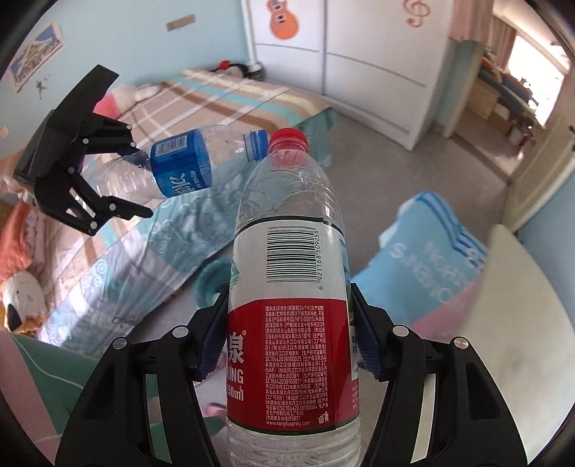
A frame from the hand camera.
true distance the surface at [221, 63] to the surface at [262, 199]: 208.3 cm
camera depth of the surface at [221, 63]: 144.6 cm
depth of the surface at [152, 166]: 16.0 cm
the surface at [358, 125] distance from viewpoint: 147.6 cm
